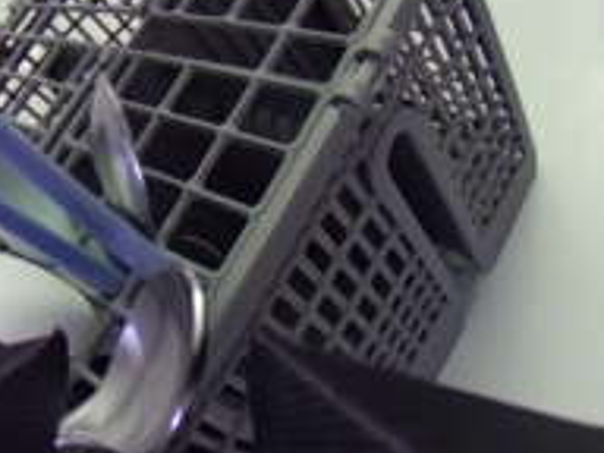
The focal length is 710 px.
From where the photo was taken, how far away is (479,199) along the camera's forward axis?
21.4 cm

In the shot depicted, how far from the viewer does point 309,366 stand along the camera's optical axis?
0.09 meters

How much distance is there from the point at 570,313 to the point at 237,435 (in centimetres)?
12.0

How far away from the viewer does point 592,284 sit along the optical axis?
21.8 cm

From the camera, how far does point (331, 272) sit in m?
0.16

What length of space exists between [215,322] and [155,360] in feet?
0.05

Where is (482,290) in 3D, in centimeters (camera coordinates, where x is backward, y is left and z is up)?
(-23.6, -6.2, -2.2)

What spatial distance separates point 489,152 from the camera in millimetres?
209

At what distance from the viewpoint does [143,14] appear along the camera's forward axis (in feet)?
0.61

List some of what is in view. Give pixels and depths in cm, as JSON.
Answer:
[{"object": "white spoon", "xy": [1, 300], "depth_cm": 12.5}, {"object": "metal spoon", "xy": [143, 397], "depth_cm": 11.8}]

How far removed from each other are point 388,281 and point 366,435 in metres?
0.12

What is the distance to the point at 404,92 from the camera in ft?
0.54

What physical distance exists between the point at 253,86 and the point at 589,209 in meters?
0.14

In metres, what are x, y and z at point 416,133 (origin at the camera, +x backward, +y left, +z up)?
(-0.171, -0.028, 0.022)

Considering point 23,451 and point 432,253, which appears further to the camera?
point 432,253

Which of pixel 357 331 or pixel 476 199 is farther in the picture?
pixel 476 199

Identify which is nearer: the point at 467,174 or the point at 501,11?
the point at 467,174

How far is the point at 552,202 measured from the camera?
238 millimetres
